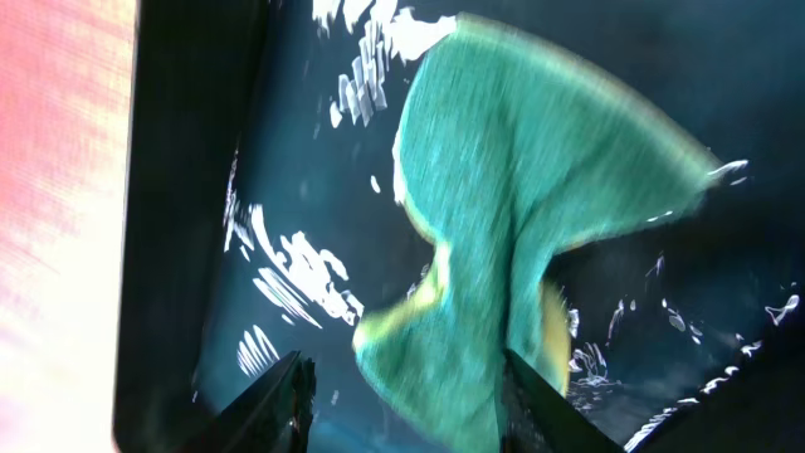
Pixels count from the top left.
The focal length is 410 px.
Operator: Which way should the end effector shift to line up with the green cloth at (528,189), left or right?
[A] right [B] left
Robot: A
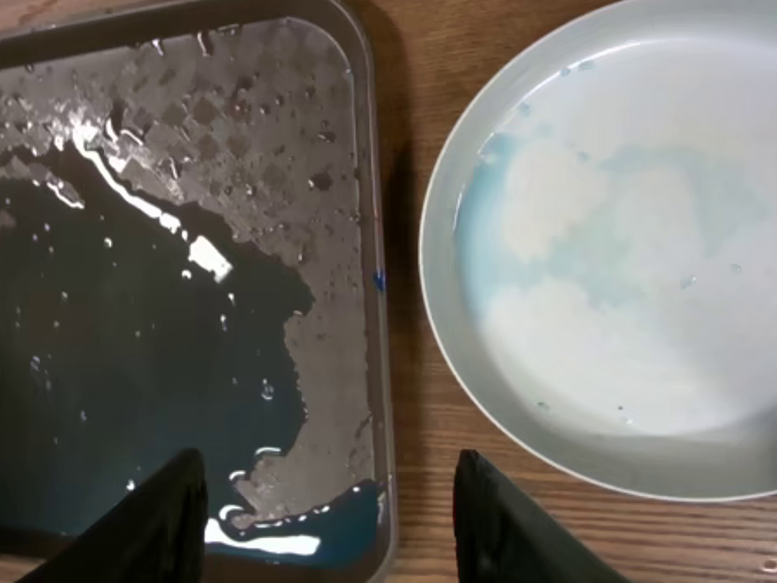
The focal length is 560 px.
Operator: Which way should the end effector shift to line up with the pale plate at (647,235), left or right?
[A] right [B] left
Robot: A
